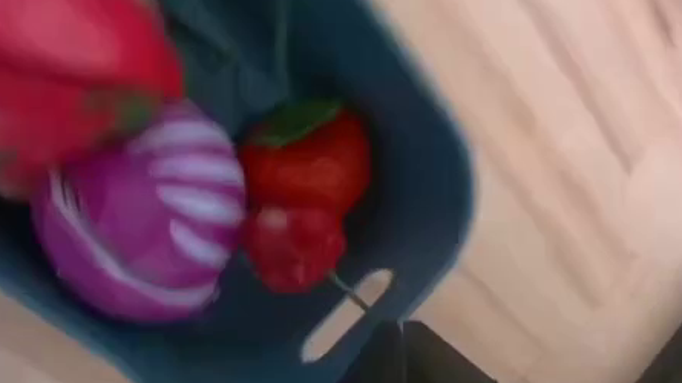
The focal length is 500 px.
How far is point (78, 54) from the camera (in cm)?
8.9
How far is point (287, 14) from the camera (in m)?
0.125
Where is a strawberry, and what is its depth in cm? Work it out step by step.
Location: (293, 241)
Endpoints: (247, 249), (344, 249)
Span in pixels = 344 - 247 = 97 px
Real span ≈ 2.6 cm
Depth = focal length * real span / span in pixels = 500 * 2.6 / 97 = 13.4 cm
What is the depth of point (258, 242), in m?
0.129
